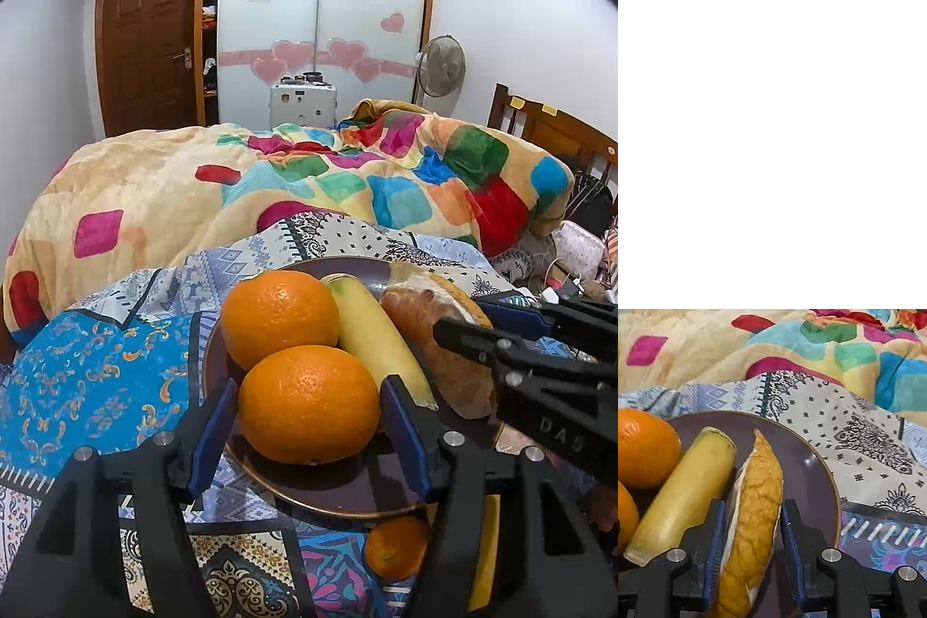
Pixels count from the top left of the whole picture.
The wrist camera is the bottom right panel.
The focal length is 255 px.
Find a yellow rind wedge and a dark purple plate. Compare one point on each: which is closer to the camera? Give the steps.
Yellow rind wedge: pixel (758, 523), depth ~ 10.4 cm
Dark purple plate: pixel (807, 470), depth ~ 17.5 cm
Depths: 10.4 < 17.5
Closer: yellow rind wedge
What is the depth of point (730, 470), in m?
0.17
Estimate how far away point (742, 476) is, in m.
0.12
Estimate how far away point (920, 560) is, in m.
0.13
